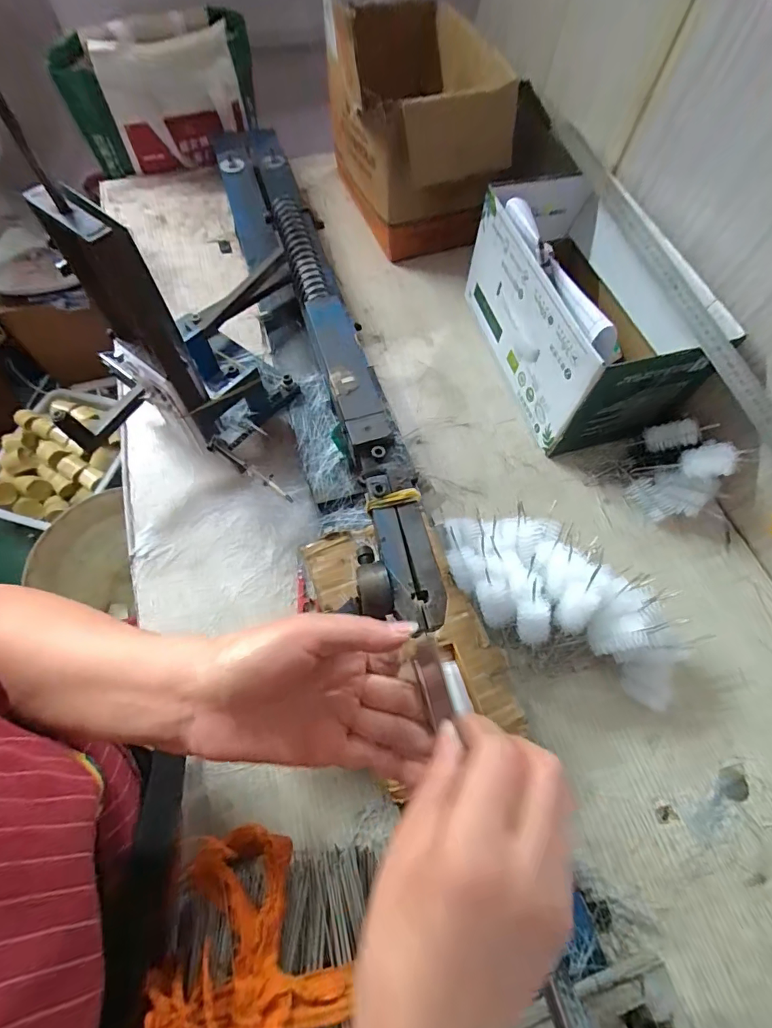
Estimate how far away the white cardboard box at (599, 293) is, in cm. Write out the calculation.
Opposite edges: (496, 184), (640, 431)
True size ≈ 32.2 cm
Apparent size = √((640 − 496)² + (431 − 184)²) = 286 px
Focal length ≈ 450 px
Distance = focal length × true size ÷ apparent size = 450 × 32.2 ÷ 286 = 50.7 cm
